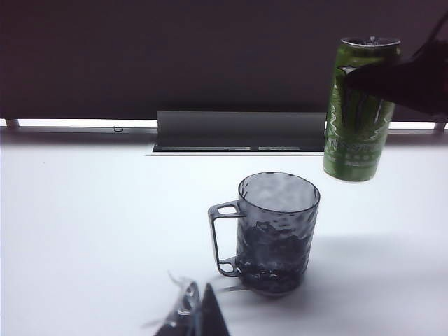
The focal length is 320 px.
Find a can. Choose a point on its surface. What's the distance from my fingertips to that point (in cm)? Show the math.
Where the fingertips would meet: pixel (198, 296), depth ≈ 9.5 cm
Can: pixel (358, 115), depth ≈ 31.5 cm
Forward = object depth - fingertip depth = 31.5 - 9.5 = 22.0 cm
Right of the fingertips ≈ 13.6 cm
Down from the fingertips ≈ -9.0 cm
Total distance = √(forward² + right² + down²) = √(22.0² + 13.6² + (-9.0)²) = 27.4 cm
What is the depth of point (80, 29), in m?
0.607
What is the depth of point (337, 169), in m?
0.350
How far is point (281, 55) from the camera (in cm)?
65.7
